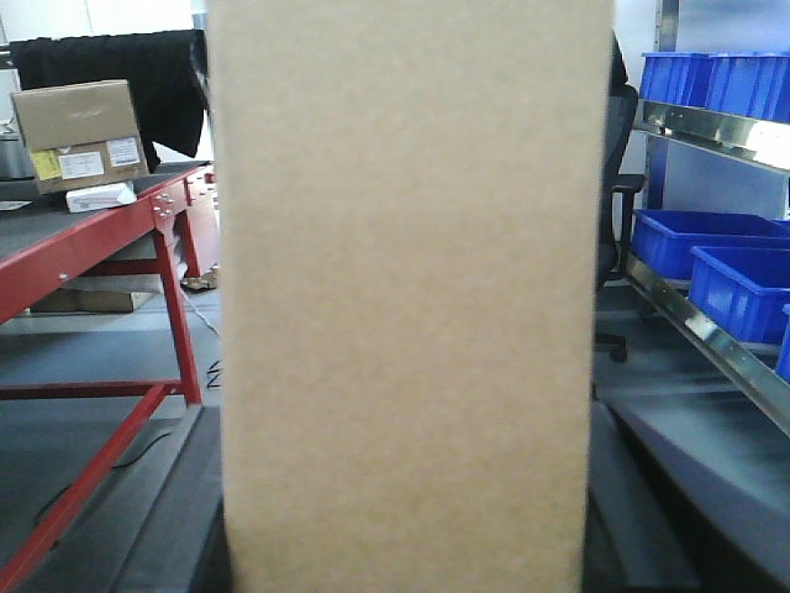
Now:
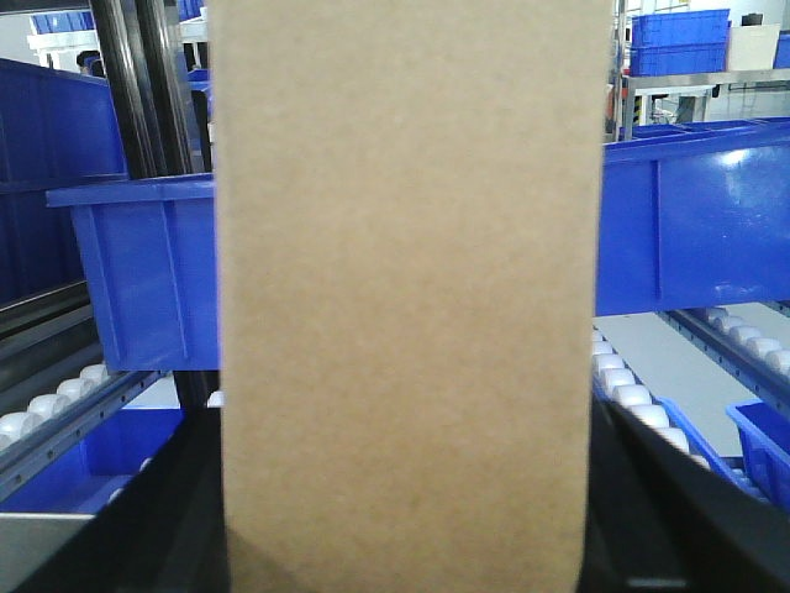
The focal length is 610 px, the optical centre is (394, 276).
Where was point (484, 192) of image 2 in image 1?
[481, 191]
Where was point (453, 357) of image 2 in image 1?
[450, 357]
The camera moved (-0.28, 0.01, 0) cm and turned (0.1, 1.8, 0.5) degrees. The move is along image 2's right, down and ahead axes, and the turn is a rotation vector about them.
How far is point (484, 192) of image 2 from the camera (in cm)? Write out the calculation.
Match in image 1: (481, 191)
Lens distortion: small
Corrected for the turn = (481, 191) rotated by (-0.1, -1.8, -0.5) degrees = (461, 192)
Parallax in x = 461 - 484 = -23 px
Pixels from centre = 461 - 394 = 67 px
Depth = (focal length * move right - pixels from centre * move ahead) / parallax = (610 * (-0.28) - 67 * 0) / (-23) = (-170.8 - 0) / (-23) = -170.8 / (-23) = 7.4 cm
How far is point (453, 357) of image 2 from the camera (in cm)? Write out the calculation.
Match in image 1: (450, 357)
Lens distortion: small
Corrected for the turn = (450, 357) rotated by (-0.1, -1.8, -0.5) degrees = (431, 357)
Parallax in x = 431 - 453 = -22 px
Pixels from centre = 431 - 394 = 37 px
Depth = (focal length * move right - pixels from centre * move ahead) / parallax = (610 * (-0.28) - 37 * 0) / (-22) = (-170.8 - 0) / (-22) = -170.8 / (-22) = 7.8 cm
